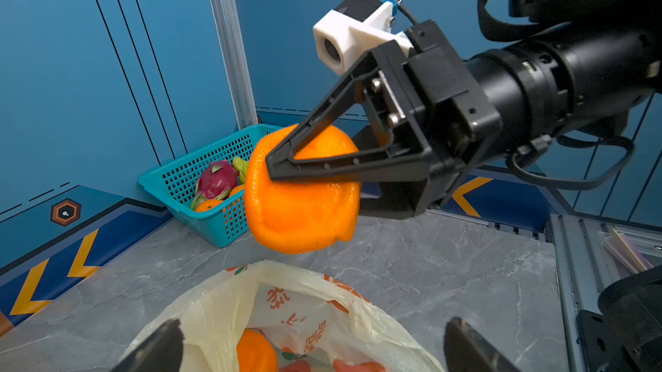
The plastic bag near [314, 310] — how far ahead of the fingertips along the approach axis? 0.136 meters
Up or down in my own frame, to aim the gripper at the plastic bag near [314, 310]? down
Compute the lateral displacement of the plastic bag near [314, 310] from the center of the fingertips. right 0.002 meters
